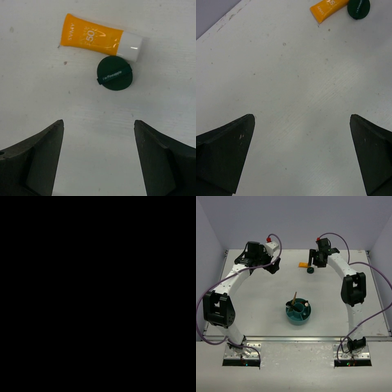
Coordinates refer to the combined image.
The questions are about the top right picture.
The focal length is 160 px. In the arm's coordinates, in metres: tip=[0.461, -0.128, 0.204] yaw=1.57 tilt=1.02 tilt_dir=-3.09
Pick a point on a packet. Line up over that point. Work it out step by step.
Packet: pixel (329, 7)
Going straight down, the gripper lands at: (312, 119)
Gap right in the picture ≈ 0.041 m
Gap up in the picture ≈ 0.250 m
Picture right, in the arm's axes = (cos(yaw), sin(yaw)) = (cos(1.57), sin(1.57)) = (0.001, 1.000)
Picture up, in the arm's axes = (-sin(yaw), cos(yaw)) = (-1.000, 0.001)
Move = gap right × picture right + gap up × picture up = 0.041 × (0.001, 1.000) + 0.250 × (-1.000, 0.001) = (-0.250, 0.041) m
New position = tip + move = (0.461, -0.128) + (-0.250, 0.041) = (0.211, -0.087) m
Distance to move = √((-0.250)² + 0.041²) = 0.253 m
Lined up before moving (within 0.02 m)? 0.253 ≥ 0.02, so no
